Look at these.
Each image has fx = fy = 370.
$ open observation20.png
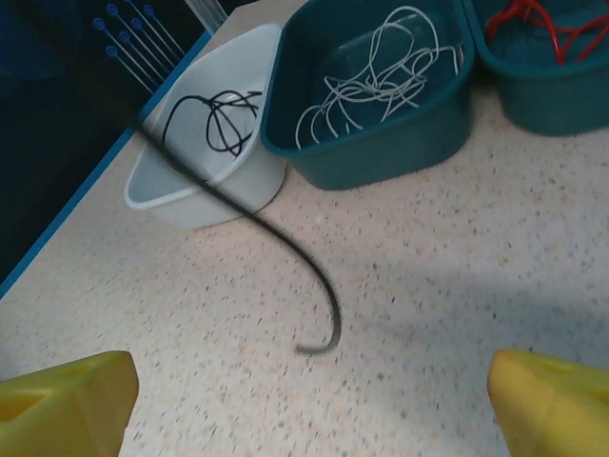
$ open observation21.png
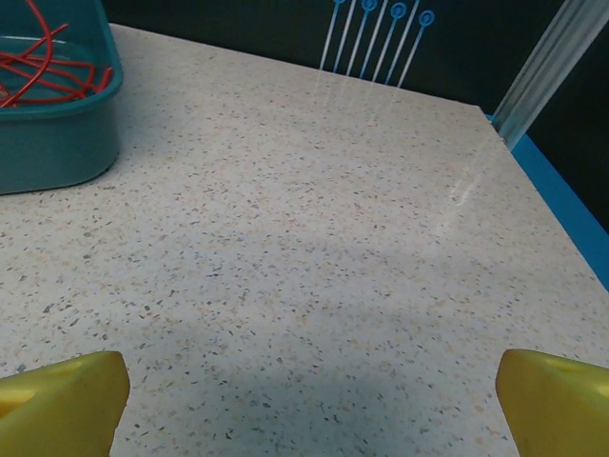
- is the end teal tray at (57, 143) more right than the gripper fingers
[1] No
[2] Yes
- [1]
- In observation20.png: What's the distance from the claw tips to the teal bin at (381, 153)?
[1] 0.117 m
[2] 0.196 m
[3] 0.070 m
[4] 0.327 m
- [2]
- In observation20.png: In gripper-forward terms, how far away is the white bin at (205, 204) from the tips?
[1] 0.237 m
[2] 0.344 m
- [1]
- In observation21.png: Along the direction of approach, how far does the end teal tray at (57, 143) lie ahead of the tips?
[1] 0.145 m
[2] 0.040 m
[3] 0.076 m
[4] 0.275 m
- [1]
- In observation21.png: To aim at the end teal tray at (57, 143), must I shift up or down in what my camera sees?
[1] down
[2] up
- [2]
